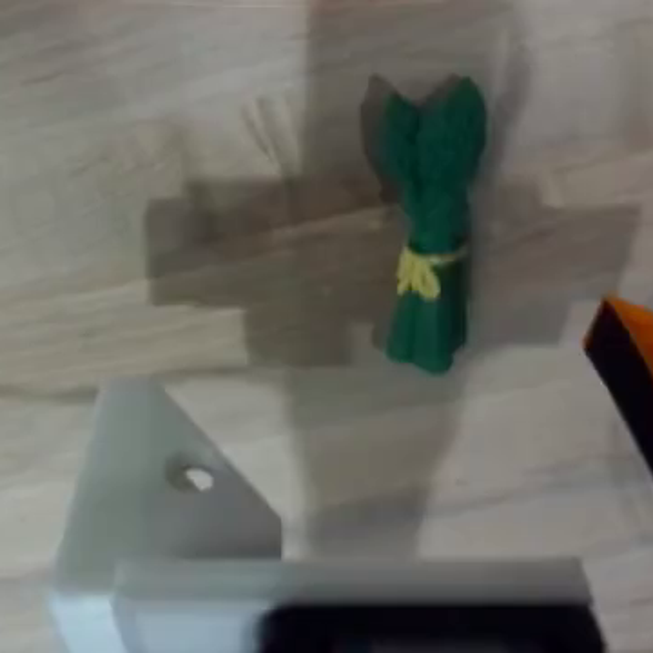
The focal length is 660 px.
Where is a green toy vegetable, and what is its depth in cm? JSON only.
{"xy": [430, 216], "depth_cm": 21.6}
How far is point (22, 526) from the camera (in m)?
0.27
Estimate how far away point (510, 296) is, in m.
0.25
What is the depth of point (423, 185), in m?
0.22
